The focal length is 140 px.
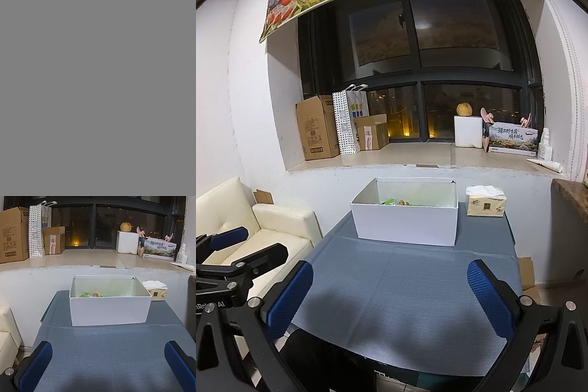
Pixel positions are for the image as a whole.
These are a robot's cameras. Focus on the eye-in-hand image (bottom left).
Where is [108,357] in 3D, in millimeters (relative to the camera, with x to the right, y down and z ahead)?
(28, 184, 368)

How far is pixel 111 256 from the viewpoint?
94.2cm

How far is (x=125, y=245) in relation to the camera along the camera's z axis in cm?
103.5

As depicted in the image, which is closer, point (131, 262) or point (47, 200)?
point (131, 262)

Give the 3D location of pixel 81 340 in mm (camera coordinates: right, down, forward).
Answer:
(-56, 149, 427)

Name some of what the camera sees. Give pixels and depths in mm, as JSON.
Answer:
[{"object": "white open box", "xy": [109, 309], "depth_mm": 462}, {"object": "blue-grey table", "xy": [111, 359], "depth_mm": 359}]

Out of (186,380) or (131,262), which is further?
(131,262)

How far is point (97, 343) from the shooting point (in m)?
0.417

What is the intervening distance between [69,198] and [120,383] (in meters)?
1.298

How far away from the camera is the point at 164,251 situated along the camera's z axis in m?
0.996

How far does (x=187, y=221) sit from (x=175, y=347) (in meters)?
1.149

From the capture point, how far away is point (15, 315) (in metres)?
0.840

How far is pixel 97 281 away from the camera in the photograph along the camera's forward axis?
2.067 ft

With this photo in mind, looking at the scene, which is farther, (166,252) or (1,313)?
(166,252)

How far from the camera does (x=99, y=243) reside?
121.2 centimetres

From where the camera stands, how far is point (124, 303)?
454 mm

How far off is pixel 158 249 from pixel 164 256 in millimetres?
89

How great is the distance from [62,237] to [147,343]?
0.970 m
